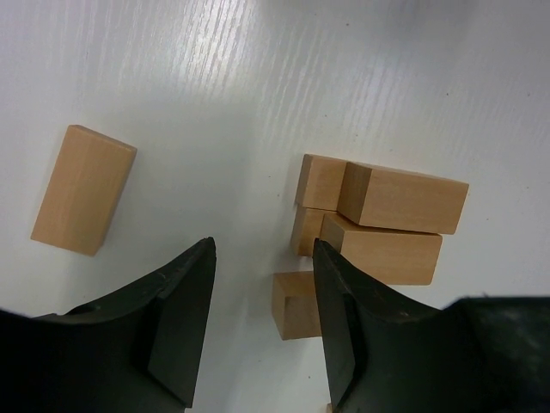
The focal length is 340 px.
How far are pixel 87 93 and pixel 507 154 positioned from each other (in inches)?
8.70

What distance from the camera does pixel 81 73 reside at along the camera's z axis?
0.136 m

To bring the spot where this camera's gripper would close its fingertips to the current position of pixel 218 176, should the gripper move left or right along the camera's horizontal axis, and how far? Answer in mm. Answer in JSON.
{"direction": "left", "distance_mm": 21}

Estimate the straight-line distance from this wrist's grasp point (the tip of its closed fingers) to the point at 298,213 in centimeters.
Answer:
3.1

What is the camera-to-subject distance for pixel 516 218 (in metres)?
0.209

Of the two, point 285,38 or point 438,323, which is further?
point 285,38

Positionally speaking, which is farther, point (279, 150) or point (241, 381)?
point (241, 381)

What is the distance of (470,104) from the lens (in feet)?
0.593

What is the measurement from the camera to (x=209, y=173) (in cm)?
15.9

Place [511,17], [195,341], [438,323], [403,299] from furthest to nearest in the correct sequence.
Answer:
[511,17] > [195,341] > [403,299] > [438,323]

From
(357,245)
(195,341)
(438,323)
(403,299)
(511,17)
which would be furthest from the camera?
(511,17)

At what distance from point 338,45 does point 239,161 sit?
71 millimetres

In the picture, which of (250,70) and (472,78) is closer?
(250,70)

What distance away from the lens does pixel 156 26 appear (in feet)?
0.453

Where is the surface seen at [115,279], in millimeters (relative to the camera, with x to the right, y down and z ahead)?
(-78, 35, 161)

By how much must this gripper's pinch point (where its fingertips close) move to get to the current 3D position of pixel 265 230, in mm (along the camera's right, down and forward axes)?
(0, -7, 23)

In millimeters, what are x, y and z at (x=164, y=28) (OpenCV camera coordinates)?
(-47, -74, 139)

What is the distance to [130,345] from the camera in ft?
0.219

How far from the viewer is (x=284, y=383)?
200 mm

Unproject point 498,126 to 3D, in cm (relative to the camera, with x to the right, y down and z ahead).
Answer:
(12.4, -4.5, 18.8)

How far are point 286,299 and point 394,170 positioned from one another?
7.7 centimetres

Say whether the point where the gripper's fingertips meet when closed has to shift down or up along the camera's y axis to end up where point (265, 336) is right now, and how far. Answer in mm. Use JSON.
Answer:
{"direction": "down", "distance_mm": 54}

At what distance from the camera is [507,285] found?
8.72 inches

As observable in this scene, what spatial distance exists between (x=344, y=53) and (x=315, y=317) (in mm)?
127

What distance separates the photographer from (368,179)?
0.140m

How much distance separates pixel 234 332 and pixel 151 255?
6.2 centimetres

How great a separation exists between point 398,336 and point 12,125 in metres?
0.161
